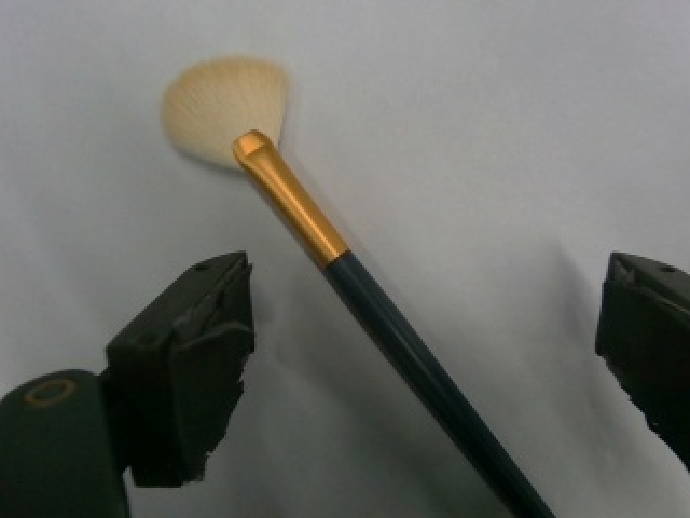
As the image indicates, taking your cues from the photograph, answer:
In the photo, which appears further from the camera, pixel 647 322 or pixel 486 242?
pixel 486 242

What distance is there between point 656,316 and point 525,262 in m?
0.04

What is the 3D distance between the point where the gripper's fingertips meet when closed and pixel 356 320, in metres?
0.02

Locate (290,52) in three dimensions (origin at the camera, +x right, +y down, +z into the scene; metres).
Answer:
(-0.013, -0.050, 0.116)

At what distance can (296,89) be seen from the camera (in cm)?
11.5

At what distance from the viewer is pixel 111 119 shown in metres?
0.12

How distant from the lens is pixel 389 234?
11.1 cm

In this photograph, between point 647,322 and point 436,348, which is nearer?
point 647,322

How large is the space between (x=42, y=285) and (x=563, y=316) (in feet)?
0.41

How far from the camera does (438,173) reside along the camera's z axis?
0.11 m

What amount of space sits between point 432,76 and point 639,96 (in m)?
0.05

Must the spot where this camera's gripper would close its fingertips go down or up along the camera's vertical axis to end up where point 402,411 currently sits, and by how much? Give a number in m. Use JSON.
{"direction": "down", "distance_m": 0.029}

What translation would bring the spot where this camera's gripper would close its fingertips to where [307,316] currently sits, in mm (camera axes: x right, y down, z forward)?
(-26, 7, 1)

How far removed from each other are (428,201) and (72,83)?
9.2 centimetres

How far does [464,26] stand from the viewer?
112mm

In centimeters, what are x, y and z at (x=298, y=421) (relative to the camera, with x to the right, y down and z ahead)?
(-1.1, 3.8, 11.1)

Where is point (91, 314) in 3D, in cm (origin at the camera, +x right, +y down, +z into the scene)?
(-6.0, 1.3, 11.7)

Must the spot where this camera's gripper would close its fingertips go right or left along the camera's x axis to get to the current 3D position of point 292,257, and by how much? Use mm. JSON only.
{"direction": "left", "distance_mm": 30}

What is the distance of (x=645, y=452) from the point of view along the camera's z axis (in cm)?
10.3

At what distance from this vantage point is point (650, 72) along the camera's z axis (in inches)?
4.21

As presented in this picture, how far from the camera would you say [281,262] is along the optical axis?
0.372ft

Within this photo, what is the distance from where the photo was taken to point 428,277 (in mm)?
110

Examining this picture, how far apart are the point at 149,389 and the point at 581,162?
101 millimetres

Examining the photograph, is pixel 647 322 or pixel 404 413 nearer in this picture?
pixel 647 322

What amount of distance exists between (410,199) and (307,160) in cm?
2.7
